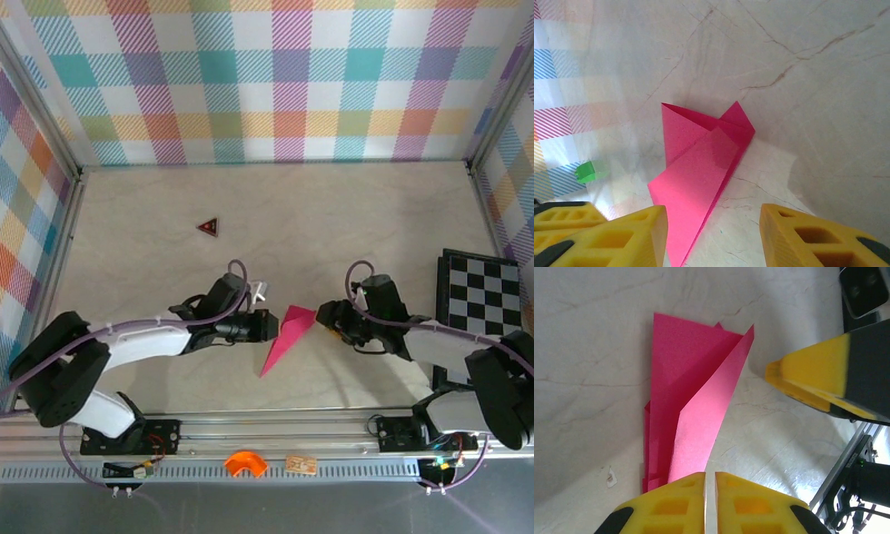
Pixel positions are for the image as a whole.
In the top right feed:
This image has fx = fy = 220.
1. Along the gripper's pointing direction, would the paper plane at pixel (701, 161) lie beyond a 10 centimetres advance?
no
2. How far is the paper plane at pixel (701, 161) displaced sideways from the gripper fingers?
left 0.7 centimetres
